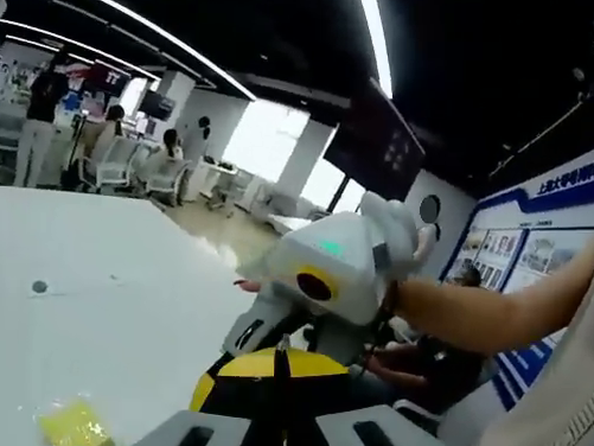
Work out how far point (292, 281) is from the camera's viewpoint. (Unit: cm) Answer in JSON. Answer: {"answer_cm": 15.0}
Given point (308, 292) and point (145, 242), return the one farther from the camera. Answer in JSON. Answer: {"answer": "point (145, 242)"}
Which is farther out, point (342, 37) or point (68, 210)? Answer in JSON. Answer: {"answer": "point (342, 37)"}
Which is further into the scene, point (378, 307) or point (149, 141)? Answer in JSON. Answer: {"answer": "point (149, 141)"}
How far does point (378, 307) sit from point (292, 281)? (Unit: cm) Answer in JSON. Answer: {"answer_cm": 5.6}
